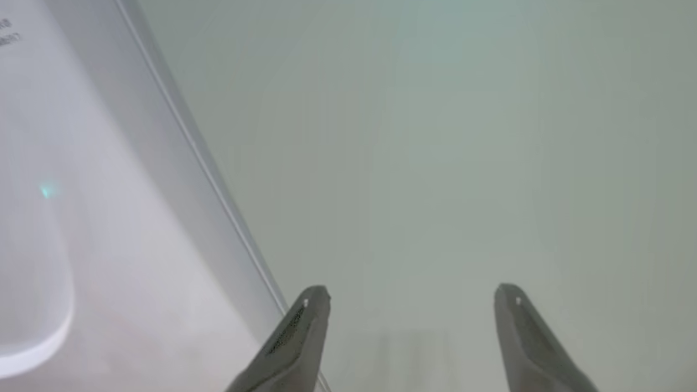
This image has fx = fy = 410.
- Where along the depth axis is pixel <402, 352>, counting from the camera in inches? Roughly is fine.
- Roughly 14 in.
- Tell me the distance from the camera to pixel <330, 278>. Answer in inches. Roughly is fine.
- Roughly 13 in.
- What's the depth of pixel <689, 310> in this frame in inches? Roughly is fine.
- I'd estimate 12 in.
- Distance of pixel <512, 252> relative to pixel <394, 358> in inches? Roughly is fine.
- About 6 in, straight-line.
- Please tell me the depth of pixel <512, 252> as seen from the camera. Answer in inches. Roughly is fine.
- I'd estimate 11 in.
- please estimate depth for pixel <394, 358>
Answer in inches. Roughly is fine.
- Estimated at 14 in.
